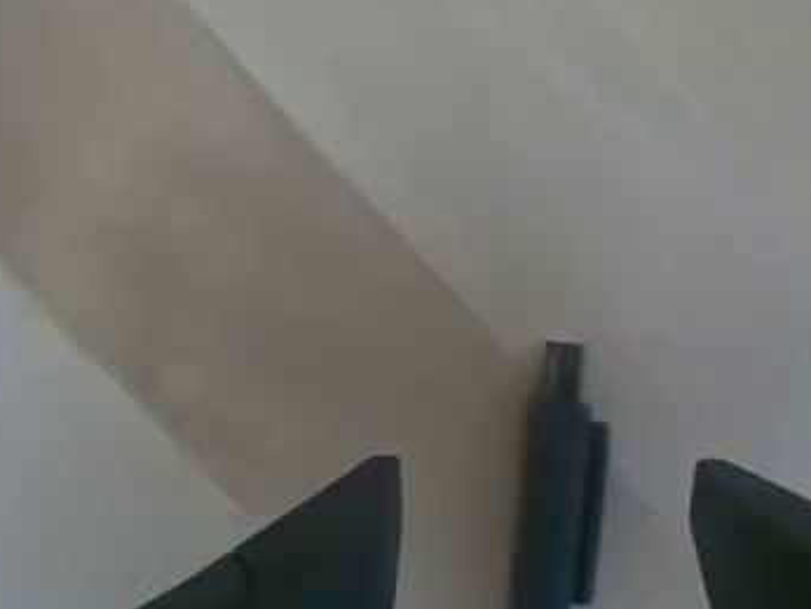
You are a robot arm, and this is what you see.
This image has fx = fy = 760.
gripper lateral delta to the slim black pen: Left by 0.1 centimeters.
the slim black pen depth along approach from the fingertips: 0.6 centimeters.
hand-cam up/down offset from the tool axis to the slim black pen: Down by 1.9 centimeters.
